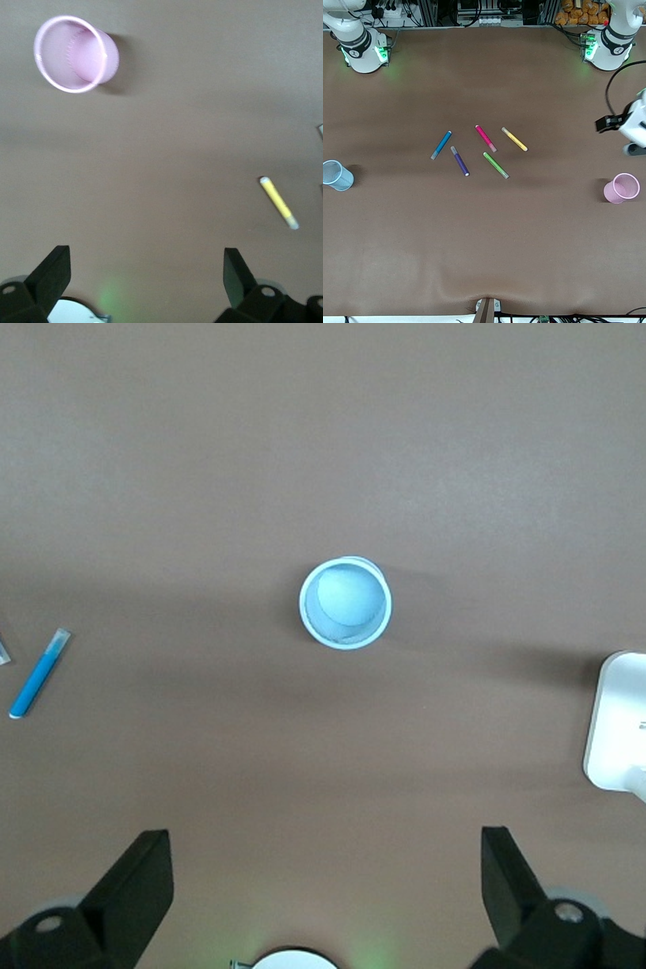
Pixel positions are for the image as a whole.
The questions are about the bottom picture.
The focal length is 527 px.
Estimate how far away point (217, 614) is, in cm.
62.0
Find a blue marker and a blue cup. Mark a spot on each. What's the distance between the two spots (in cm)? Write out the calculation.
Blue marker: at (38, 672), depth ≈ 63.4 cm
Blue cup: at (346, 603), depth ≈ 60.2 cm
Difference across the image ≈ 38.4 cm
Depth difference = 63.4 - 60.2 = 3.2 cm
Total distance = √(difference across the image² + depth difference²) = √(38.4² + 3.2²) = 38.5 cm
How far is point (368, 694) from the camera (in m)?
0.630
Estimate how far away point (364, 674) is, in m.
0.626
